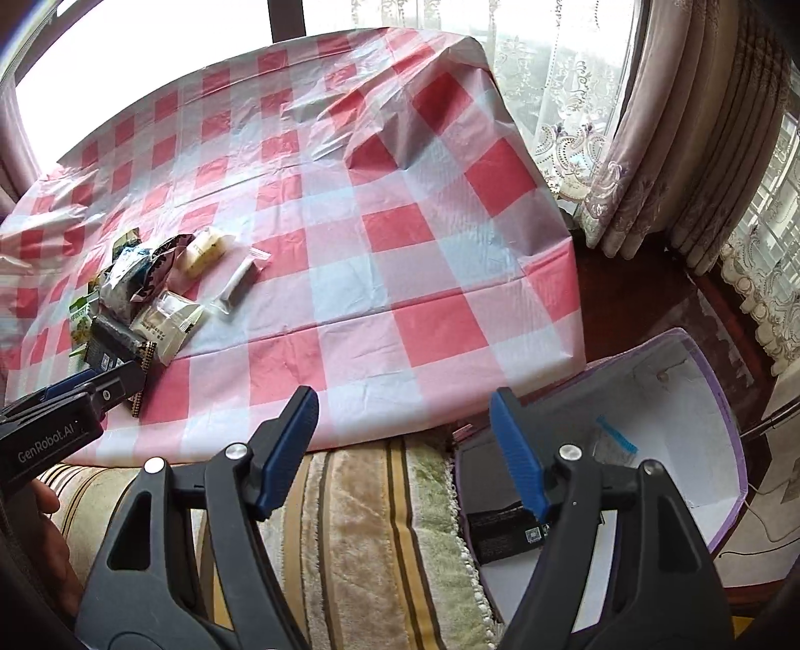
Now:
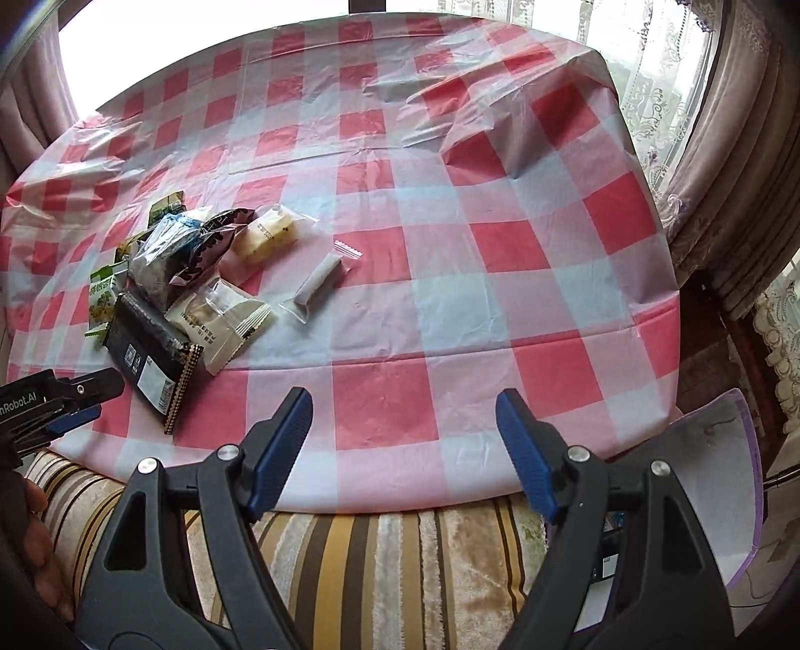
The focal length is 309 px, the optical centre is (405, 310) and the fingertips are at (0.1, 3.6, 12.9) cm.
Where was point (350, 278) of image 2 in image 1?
[263, 275]
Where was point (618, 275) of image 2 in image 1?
[503, 234]
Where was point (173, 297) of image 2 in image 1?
[134, 312]
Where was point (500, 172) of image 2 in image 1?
[393, 166]
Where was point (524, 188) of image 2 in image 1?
[413, 176]
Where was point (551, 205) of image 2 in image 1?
[437, 186]
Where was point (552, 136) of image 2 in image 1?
[433, 124]
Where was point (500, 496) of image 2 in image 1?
[391, 437]
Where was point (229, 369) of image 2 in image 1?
[177, 359]
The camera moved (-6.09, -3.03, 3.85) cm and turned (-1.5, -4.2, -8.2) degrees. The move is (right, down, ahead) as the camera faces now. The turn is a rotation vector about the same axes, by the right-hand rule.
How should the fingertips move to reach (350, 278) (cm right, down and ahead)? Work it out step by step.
Match in image 1: (263, 275)
Lens distortion: too large to triangulate
Estimated depth: about 21.7 cm
Right of the camera = (x - centre x) * depth / focal length = (350 - 405) * 21.7 / 309 = -3.9 cm
Down from the camera = (y - centre y) * depth / focal length = (278 - 310) * 21.7 / 309 = -2.2 cm
From the fingertips = (right, down, depth) - fingertips = (-3.9, -2.2, 21.7) - (0.1, 3.6, 12.9) = (-4.0, -5.8, 8.8) cm
Would the fingertips close on that exact spot? no
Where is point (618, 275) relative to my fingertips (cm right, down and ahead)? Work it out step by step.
Match in image 1: (503, 234)
Lens distortion: too large to triangulate
Estimated depth: about 20.9 cm
Right of the camera: about 17.5 cm
Down from the camera: about -2.9 cm
From the fingertips = (right, down, depth) - fingertips = (17.5, -2.9, 20.9) - (0.1, 3.6, 12.9) = (17.4, -6.5, 8.0) cm
Would the fingertips close on that exact spot? no
